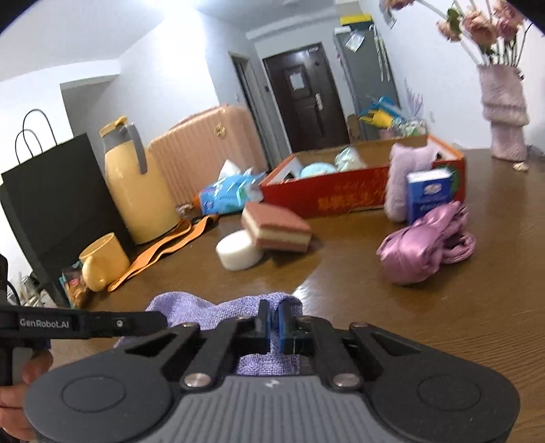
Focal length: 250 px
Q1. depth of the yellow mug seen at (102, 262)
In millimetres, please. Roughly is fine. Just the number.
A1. 413

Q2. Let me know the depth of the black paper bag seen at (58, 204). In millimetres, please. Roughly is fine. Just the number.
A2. 393

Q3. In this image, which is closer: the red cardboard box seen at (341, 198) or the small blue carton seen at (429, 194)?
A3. small blue carton

